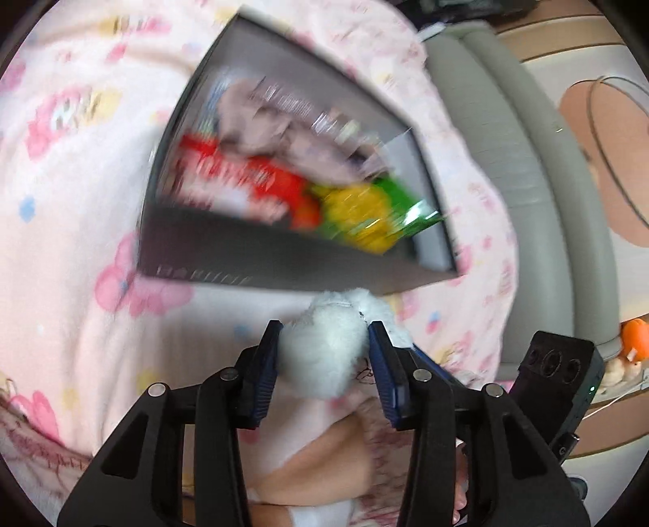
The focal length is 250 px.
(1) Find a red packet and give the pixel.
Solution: column 243, row 174
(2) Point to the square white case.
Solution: I can't spot any square white case.
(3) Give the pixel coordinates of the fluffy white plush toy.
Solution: column 325, row 357
